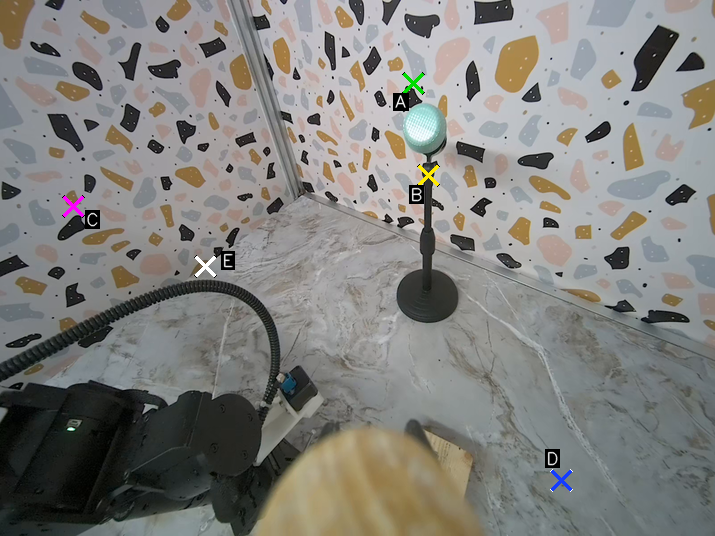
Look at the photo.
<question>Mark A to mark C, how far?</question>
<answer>It comes to 665 millimeters.</answer>
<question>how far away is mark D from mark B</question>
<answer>approx 391 millimeters</answer>
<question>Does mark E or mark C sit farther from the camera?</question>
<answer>Mark E, by depth.</answer>
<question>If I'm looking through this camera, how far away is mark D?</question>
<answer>I'd say 355 millimeters.</answer>
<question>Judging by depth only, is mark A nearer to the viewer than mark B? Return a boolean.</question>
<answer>False</answer>
